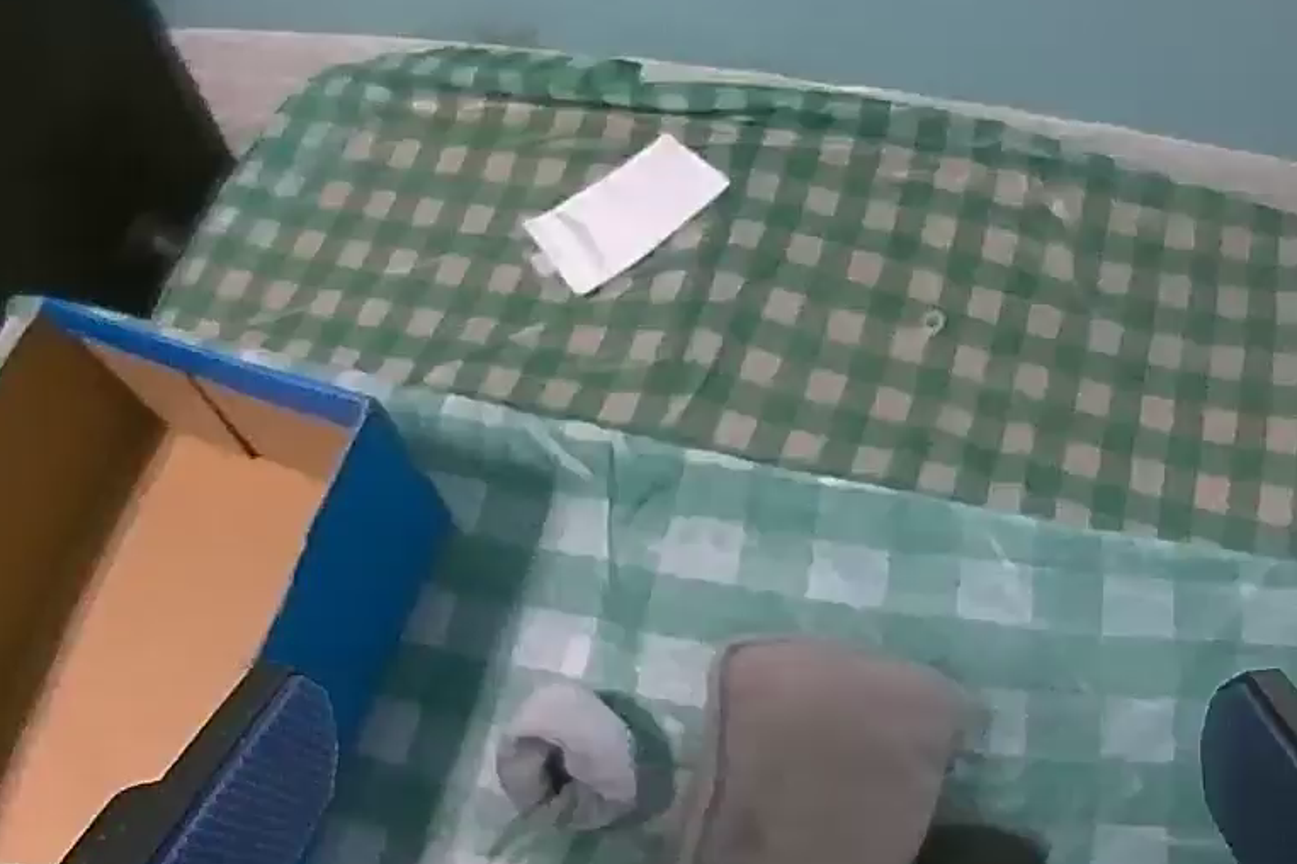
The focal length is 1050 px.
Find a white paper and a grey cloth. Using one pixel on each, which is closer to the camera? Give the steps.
White paper: pixel (589, 238), depth ≈ 102.3 cm
Grey cloth: pixel (825, 745), depth ≈ 39.4 cm
Comparison: 39.4 < 102.3
Closer: grey cloth
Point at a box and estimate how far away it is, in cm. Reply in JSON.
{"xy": [145, 516], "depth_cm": 49.8}
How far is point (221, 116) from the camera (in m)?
1.316
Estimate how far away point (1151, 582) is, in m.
0.465
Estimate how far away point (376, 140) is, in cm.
111.0
